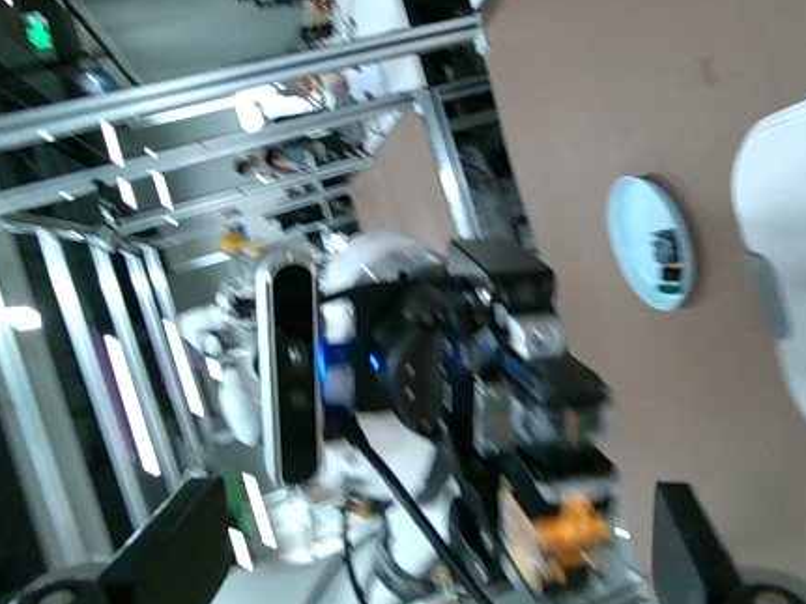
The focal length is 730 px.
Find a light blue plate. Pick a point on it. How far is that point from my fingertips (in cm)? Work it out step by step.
Where the fingertips would meet: pixel (446, 498), depth ≈ 16.4 cm
Light blue plate: pixel (646, 223), depth ≈ 99.6 cm
Forward = object depth − fingertip depth = 99.6 − 16.4 = 83.2 cm
Right of the fingertips ≈ 21.9 cm
Down from the fingertips ≈ -7.5 cm
Straight-line distance = √(forward² + right² + down²) = √(83.2² + 21.9² + (-7.5)²) = 86.4 cm
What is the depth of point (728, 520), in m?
1.033
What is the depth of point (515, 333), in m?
0.265
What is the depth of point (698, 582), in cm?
11.4
